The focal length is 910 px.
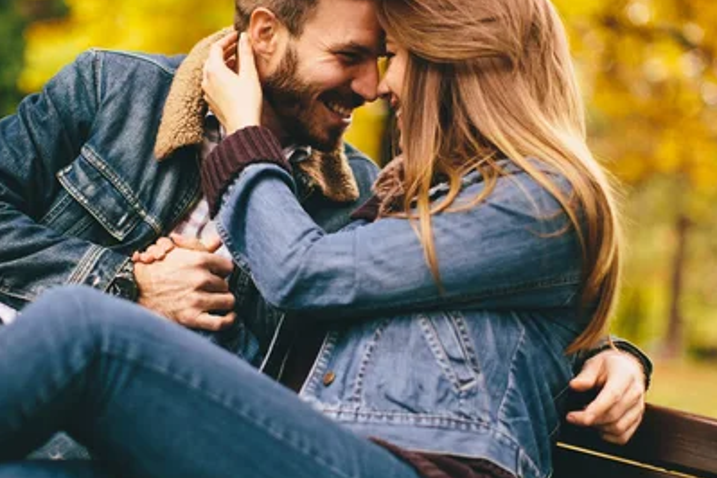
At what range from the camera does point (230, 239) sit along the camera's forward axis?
205cm

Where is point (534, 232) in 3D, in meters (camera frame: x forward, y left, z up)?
(1.92, -0.37, 0.01)

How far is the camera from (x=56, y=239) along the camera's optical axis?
2476 millimetres

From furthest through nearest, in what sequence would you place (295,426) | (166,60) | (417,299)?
(166,60)
(417,299)
(295,426)

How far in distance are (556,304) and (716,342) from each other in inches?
1122

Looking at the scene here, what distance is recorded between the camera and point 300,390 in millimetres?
2053

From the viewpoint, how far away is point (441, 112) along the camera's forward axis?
2.19 m

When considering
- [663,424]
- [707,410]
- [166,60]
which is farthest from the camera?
[707,410]

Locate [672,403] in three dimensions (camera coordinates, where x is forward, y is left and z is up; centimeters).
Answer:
(1114, -380, -199)

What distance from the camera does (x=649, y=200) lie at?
1893 centimetres

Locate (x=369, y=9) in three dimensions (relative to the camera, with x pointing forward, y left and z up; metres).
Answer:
(2.82, -0.03, 0.70)

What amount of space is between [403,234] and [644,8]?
5.43 meters

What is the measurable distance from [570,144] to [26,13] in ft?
69.7

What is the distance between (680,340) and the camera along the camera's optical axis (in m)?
22.8

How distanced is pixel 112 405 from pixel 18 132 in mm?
1314

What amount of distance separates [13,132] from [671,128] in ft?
21.9

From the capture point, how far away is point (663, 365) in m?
19.2

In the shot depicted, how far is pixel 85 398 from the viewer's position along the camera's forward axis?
154cm

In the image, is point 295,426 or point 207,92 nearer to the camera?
point 295,426

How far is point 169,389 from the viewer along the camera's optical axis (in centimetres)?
153

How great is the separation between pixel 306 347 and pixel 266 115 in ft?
3.27

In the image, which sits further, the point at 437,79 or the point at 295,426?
the point at 437,79

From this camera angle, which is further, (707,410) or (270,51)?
(707,410)
